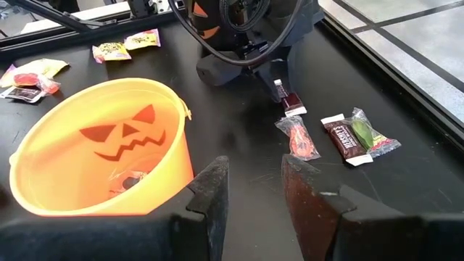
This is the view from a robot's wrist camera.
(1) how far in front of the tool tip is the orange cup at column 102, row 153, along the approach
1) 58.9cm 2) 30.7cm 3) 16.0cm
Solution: 3
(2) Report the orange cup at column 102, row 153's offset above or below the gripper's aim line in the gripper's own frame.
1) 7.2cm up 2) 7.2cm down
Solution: 2
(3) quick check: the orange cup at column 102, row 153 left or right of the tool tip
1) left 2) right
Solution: 1
